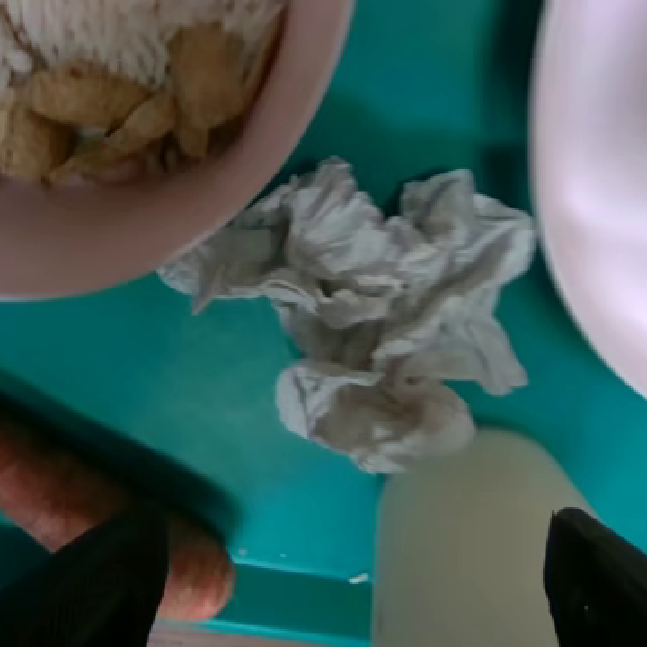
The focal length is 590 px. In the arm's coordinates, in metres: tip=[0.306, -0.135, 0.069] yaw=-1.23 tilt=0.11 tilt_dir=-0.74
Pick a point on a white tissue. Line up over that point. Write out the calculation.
White tissue: pixel (380, 284)
Going straight down, the gripper lands at: (339, 405)
Gap right in the image ~ 0.009 m
Gap up in the image ~ 0.026 m
Image right, in the arm's axes = (cos(yaw), sin(yaw)) = (cos(-1.23), sin(-1.23)) = (0.334, -0.942)
Image up, in the arm's axes = (-sin(yaw), cos(yaw)) = (0.942, 0.334)
Move = gap right * image right + gap up * image up = 0.009 * (0.334, -0.942) + 0.026 * (0.942, 0.334) = (0.027, 0.000) m
New position = tip + move = (0.306, -0.135) + (0.027, 0.000) = (0.333, -0.135) m
Distance to move = sqrt(0.027**2 + 0.000**2) = 0.027 m
Lined up to begin with (within 0.02 m)? 0.027 >= 0.02, so no
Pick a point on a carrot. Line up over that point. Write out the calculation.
Carrot: pixel (36, 482)
Going straight down, the gripper lands at: (339, 405)
Gap right in the image ~ -0.079 m
Gap up in the image ~ -0.031 m
Image right, in the arm's axes = (cos(yaw), sin(yaw)) = (cos(-1.23), sin(-1.23)) = (0.334, -0.942)
Image up, in the arm's axes = (-sin(yaw), cos(yaw)) = (0.942, 0.334)
Move = gap right * image right + gap up * image up = -0.079 * (0.334, -0.942) + (-0.031) * (0.942, 0.334) = (-0.056, 0.064) m
New position = tip + move = (0.306, -0.135) + (-0.056, 0.064) = (0.250, -0.071) m
Distance to move = sqrt((-0.056)**2 + 0.064**2) = 0.085 m
Lined up to begin with (within 0.02 m)? 0.085 >= 0.02, so no
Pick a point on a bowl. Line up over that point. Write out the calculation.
Bowl: pixel (44, 243)
Going straight down, the gripper lands at: (339, 405)
Gap right in the image ~ -0.055 m
Gap up in the image ~ 0.039 m
Image right, in the arm's axes = (cos(yaw), sin(yaw)) = (cos(-1.23), sin(-1.23)) = (0.334, -0.942)
Image up, in the arm's axes = (-sin(yaw), cos(yaw)) = (0.942, 0.334)
Move = gap right * image right + gap up * image up = -0.055 * (0.334, -0.942) + 0.039 * (0.942, 0.334) = (0.018, 0.065) m
New position = tip + move = (0.306, -0.135) + (0.018, 0.065) = (0.324, -0.070) m
Distance to move = sqrt(0.018**2 + 0.065**2) = 0.067 m
Lined up to begin with (within 0.02 m)? 0.067 >= 0.02, so no
